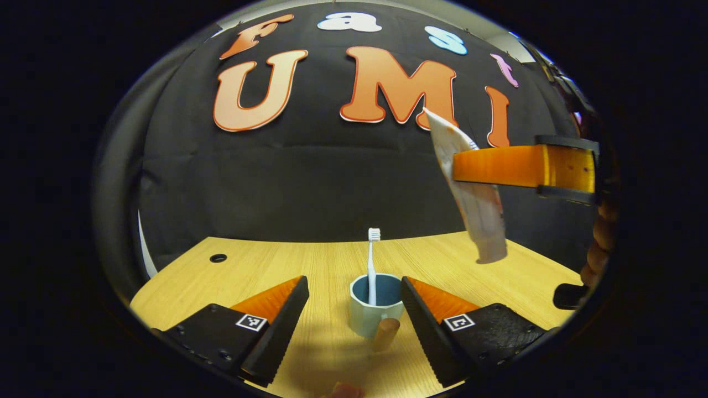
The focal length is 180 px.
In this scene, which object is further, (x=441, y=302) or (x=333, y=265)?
(x=333, y=265)

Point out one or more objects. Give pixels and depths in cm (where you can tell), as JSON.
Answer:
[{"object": "toothbrush", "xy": [371, 272]}, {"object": "cup", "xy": [371, 310], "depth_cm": 17.4}, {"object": "blurred brownish cylinder", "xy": [385, 334]}, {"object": "toothpaste", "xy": [470, 193]}]

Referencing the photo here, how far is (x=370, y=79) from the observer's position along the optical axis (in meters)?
0.38

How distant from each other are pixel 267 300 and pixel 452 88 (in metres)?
0.72

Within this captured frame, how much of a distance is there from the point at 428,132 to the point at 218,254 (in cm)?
76.7

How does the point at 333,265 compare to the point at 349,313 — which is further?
the point at 333,265

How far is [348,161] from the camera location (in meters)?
0.47

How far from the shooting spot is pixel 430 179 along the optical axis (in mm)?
522

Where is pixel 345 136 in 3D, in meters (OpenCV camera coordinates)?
(-0.019, -0.199, 0.439)

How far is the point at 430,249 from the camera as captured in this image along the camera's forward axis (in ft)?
1.68

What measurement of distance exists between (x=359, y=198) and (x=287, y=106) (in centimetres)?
36.1

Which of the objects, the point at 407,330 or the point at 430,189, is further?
the point at 430,189

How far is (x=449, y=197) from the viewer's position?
0.56 metres

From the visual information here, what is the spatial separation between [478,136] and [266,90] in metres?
0.71

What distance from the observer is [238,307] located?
76mm

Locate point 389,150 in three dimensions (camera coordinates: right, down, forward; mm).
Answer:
(102, -164, 467)

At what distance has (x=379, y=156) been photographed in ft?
1.54

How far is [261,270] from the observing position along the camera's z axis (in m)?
0.37
